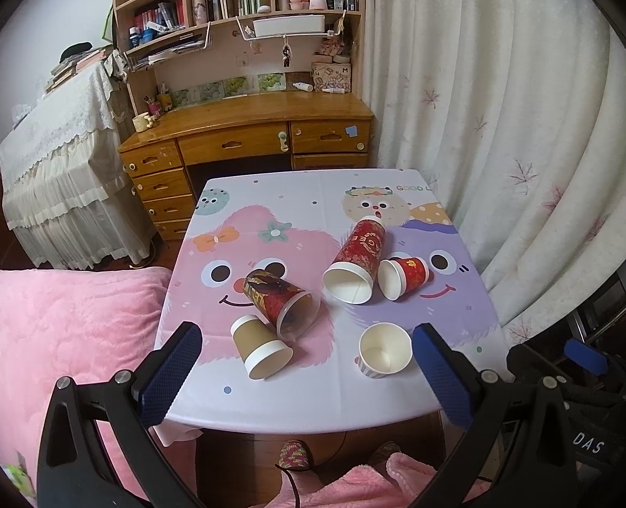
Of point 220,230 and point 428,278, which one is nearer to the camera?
point 428,278

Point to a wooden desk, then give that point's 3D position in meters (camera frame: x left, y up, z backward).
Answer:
(249,133), at (0.290, 0.551, -1.023)

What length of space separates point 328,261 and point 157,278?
0.536 meters

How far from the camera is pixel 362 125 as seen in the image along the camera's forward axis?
1.023 m

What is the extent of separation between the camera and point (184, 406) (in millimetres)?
332

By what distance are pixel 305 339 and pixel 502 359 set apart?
1.317ft

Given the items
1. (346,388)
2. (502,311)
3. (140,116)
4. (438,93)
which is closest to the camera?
(346,388)

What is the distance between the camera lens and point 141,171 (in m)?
1.085

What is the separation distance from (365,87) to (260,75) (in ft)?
2.424

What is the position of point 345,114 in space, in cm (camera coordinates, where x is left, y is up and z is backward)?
(-15.0, 63.0, -99.8)

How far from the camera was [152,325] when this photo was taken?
23.07 inches

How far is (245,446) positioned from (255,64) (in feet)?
6.924

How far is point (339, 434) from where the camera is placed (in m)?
0.852

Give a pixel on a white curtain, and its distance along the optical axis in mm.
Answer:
(497,133), 357 mm

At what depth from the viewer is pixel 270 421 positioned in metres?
0.329

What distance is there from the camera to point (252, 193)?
27.92 inches

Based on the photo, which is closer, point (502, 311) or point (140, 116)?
point (502, 311)

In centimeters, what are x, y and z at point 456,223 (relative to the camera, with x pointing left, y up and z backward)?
(-40.4, 8.5, -62.1)

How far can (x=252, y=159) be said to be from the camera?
44.79 inches
